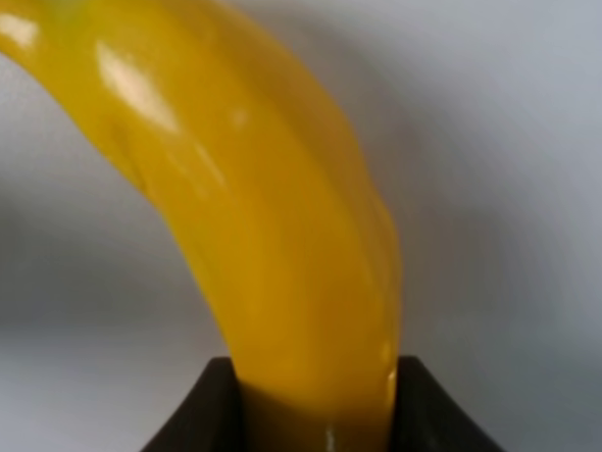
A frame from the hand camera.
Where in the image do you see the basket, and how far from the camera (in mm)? Not in this picture.
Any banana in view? Yes.
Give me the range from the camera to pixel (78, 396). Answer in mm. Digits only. 113
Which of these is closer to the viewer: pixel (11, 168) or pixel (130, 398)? pixel (11, 168)
